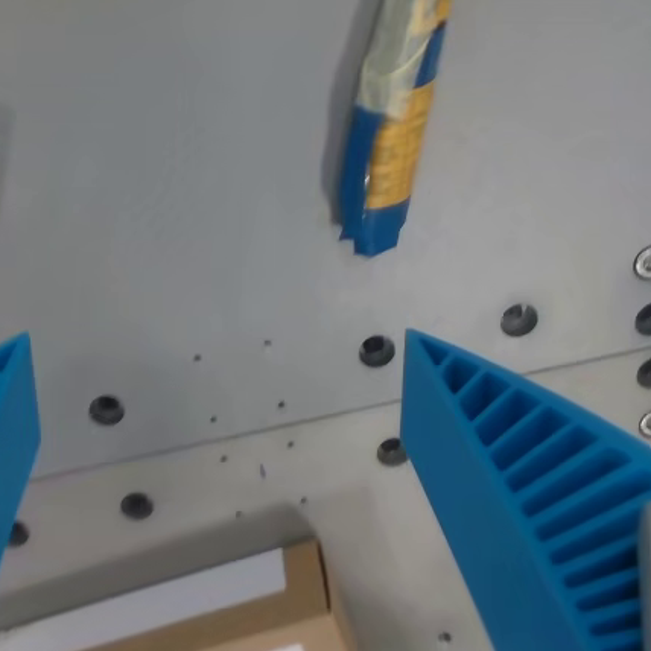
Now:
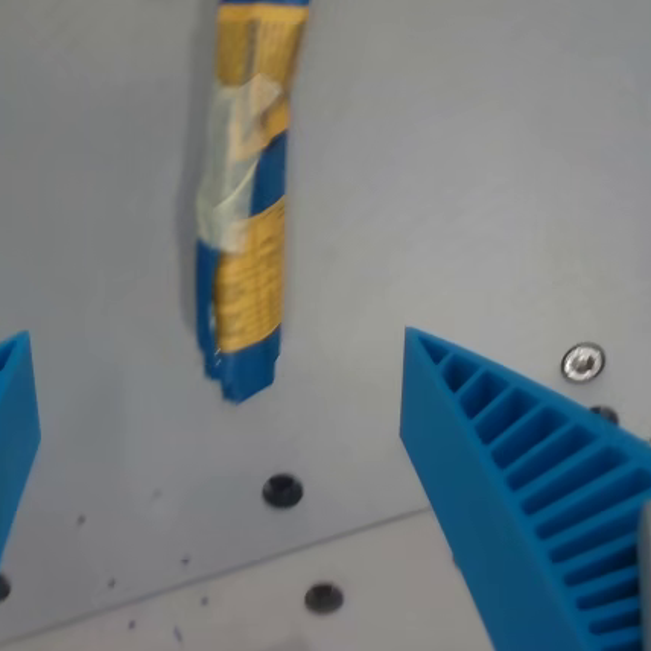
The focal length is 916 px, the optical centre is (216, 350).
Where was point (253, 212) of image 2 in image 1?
[416, 84]
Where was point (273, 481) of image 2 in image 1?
[368, 342]
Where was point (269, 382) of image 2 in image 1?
[394, 245]
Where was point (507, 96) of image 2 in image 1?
[632, 16]
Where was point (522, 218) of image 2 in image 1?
[626, 126]
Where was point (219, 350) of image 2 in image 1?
[366, 206]
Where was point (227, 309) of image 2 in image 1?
[380, 169]
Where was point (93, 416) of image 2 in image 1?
[225, 263]
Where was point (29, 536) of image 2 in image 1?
[149, 367]
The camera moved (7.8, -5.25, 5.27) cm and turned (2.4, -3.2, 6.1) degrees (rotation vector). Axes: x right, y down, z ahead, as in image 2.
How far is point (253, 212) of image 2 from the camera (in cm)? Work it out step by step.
Same point in image 1: (416, 84)
Lens distortion: small
Without the rotation = (416, 84) rotated by (-2.4, 3.2, -6.1) degrees = (440, 100)
Shift in x = 440 - 253 = 187 px
Pixels from centre = 440 - 216 = 224 px
Depth = (focal length * move right - pixels from centre * move ahead) / shift = (916 * 7.8 - 224 * 5.27) / 187 = (7144.8 - 1180.48) / 187 = 5964.32 / 187 = 31.9 cm
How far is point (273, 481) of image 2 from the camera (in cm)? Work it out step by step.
Same point in image 1: (368, 342)
Lens distortion: small
Without the rotation = (368, 342) rotated by (-2.4, 3.2, -6.1) degrees = (421, 361)
Shift in x = 421 - 273 = 148 px
Pixels from centre = 421 - 216 = 205 px
Depth = (focal length * move right - pixels from centre * move ahead) / shift = (916 * 7.8 - 205 * 5.27) / 148 = (7144.8 - 1080.35) / 148 = 6064.45 / 148 = 41.0 cm
